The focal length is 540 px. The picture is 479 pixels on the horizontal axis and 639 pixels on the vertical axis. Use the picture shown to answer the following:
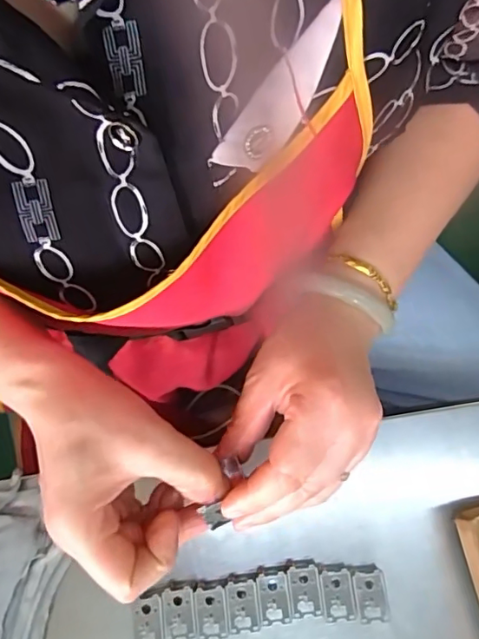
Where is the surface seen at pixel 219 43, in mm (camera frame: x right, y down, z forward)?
(-6, -86, 166)

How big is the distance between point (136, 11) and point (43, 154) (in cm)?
5.7

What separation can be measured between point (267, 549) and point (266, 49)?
1.192 feet

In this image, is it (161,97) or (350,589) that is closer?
(161,97)

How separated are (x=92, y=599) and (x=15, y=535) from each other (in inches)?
2.98

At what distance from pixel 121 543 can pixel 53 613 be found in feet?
0.638

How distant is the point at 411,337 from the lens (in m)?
0.484

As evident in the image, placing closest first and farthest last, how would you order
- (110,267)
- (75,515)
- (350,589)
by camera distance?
(110,267)
(75,515)
(350,589)

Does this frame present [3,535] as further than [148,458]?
Yes

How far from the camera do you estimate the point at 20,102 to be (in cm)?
17.7

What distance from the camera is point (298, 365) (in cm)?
27.7

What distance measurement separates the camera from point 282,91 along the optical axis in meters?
0.190

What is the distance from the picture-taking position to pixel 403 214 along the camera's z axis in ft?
1.036

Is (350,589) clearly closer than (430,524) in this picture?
Yes

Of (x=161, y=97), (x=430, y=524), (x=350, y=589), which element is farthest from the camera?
(x=430, y=524)

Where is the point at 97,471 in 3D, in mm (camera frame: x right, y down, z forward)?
(-69, 74, 266)

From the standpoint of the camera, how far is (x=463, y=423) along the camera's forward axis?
437 millimetres

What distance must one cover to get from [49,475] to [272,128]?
0.198 metres

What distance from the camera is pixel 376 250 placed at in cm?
31.0

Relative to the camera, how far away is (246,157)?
19.6cm

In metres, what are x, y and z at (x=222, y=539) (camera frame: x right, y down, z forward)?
(-0.013, 0.171, 0.422)

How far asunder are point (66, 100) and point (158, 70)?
0.032 metres

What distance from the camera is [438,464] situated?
0.429 meters
